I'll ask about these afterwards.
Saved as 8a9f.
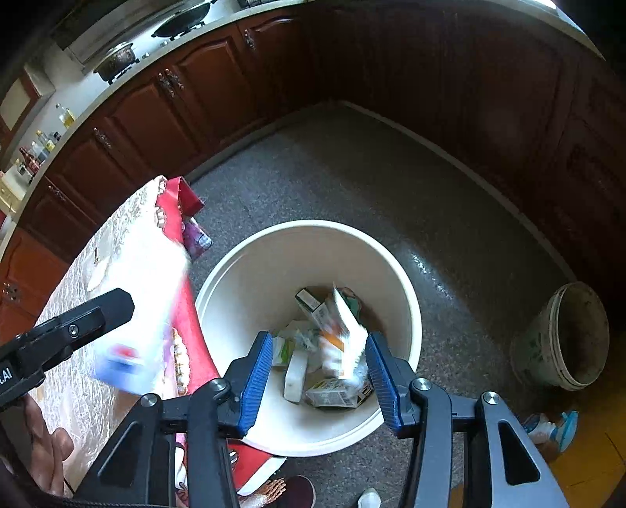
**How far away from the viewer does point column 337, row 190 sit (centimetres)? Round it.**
90 centimetres

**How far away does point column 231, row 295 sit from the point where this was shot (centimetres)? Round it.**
32 centimetres

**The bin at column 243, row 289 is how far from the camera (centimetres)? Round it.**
34 centimetres

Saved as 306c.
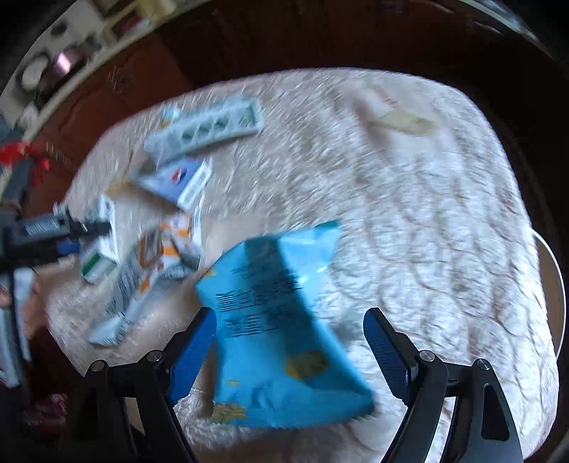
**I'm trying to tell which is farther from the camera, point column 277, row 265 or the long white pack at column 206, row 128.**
the long white pack at column 206, row 128

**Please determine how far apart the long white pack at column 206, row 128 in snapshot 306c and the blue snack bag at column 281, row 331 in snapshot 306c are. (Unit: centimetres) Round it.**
19 centimetres

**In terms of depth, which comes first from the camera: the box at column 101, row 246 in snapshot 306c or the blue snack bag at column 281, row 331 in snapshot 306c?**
the blue snack bag

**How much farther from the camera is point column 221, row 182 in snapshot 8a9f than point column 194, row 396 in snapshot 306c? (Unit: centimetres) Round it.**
97 centimetres

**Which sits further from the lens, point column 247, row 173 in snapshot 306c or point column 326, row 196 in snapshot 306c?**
point column 247, row 173 in snapshot 306c

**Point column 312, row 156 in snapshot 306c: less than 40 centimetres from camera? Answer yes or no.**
yes

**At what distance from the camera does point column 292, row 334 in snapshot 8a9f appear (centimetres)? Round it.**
45 centimetres

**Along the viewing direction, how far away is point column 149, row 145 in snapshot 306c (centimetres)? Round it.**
16 centimetres

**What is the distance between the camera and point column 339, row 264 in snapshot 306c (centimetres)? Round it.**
13 centimetres

